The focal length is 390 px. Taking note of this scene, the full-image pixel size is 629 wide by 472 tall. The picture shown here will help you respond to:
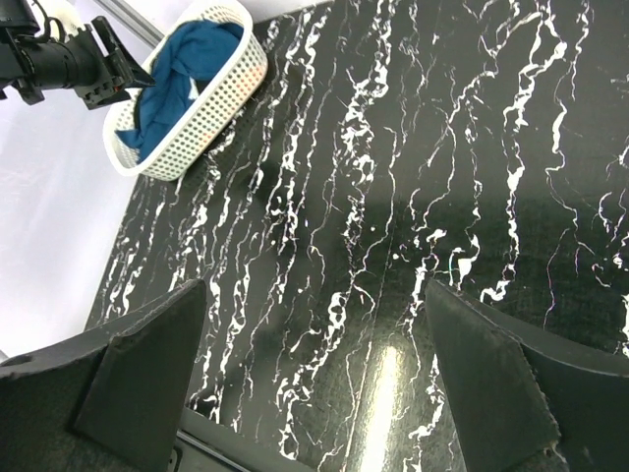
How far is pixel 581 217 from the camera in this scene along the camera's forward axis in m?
0.372

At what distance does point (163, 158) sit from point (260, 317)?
0.334m

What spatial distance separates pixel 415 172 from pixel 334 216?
0.119 m

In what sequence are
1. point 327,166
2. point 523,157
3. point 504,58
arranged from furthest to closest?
point 327,166, point 504,58, point 523,157

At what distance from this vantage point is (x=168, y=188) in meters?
0.738

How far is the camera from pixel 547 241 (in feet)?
1.250

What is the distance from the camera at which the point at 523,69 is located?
44.9cm

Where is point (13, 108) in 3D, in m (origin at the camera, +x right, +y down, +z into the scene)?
(-0.528, -0.228, 0.659)

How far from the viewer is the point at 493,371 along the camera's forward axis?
0.094 metres

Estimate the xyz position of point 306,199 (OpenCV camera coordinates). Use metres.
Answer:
(-0.018, -0.059, 0.556)

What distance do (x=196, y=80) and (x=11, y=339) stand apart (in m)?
0.572

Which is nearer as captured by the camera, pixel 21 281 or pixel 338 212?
pixel 338 212

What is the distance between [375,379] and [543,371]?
14.85 inches

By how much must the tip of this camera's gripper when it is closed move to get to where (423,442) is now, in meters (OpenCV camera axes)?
(0.107, 0.183, 0.235)

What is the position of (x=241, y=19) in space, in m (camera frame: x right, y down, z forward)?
(-0.131, -0.375, 0.648)

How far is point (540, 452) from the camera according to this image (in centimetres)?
7.5

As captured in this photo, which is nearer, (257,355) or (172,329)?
(172,329)

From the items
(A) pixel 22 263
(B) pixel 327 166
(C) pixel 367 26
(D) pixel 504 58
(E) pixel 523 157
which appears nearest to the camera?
(E) pixel 523 157

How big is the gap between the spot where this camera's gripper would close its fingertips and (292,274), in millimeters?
381

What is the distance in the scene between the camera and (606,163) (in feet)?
1.232

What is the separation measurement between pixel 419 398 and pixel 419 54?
1.462ft

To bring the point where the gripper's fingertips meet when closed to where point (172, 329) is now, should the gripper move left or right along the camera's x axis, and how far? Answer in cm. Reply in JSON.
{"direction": "left", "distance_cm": 4.3}

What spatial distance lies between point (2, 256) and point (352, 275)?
622 millimetres

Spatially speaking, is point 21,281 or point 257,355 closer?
point 257,355

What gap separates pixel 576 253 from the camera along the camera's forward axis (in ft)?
1.199

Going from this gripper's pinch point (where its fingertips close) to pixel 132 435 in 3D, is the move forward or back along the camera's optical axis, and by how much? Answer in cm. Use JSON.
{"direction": "back", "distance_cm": 5.7}

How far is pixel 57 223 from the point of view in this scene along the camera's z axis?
28.79 inches
